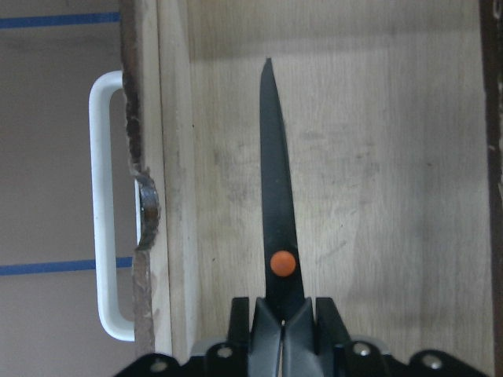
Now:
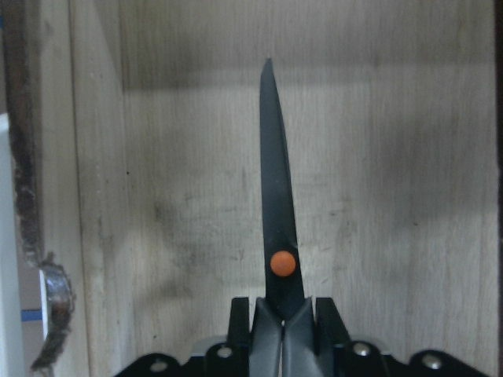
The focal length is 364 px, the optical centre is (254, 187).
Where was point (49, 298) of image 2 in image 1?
[142, 208]
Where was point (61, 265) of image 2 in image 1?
[153, 180]
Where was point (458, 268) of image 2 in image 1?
[467, 201]
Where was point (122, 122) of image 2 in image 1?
[189, 85]
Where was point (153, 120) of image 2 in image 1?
[213, 83]
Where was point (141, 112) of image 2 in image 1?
[203, 77]
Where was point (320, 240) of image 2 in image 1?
[348, 178]
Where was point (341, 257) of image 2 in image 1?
[366, 192]
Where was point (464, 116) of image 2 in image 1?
[468, 73]
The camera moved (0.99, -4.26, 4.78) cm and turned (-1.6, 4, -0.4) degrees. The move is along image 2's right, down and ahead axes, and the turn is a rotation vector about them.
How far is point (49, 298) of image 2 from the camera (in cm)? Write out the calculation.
Match in image 1: (142, 208)
Lens distortion: small
Corrected for the turn = (142, 208) rotated by (1.6, -4, 0.4) degrees = (114, 197)
Disparity in y = 197 - 298 = -101 px
Pixels from centre = 197 - 187 = 10 px
Depth = (focal length * move down - pixels from centre * move ahead) / disparity = (364 * (-4.26) - 10 * 4.78) / (-101) = (-1550.64 - 47.8) / (-101) = -1598.44 / (-101) = 15.8 cm
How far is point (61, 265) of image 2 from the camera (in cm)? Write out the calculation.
Match in image 1: (153, 180)
Lens distortion: small
Corrected for the turn = (153, 180) rotated by (1.6, -4, 0.4) degrees = (125, 169)
Disparity in y = 169 - 265 = -96 px
Pixels from centre = 169 - 187 = -18 px
Depth = (focal length * move down - pixels from centre * move ahead) / disparity = (364 * (-4.26) - (-18) * 4.78) / (-96) = (-1550.64 - (-86.04)) / (-96) = -1464.6 / (-96) = 15.3 cm
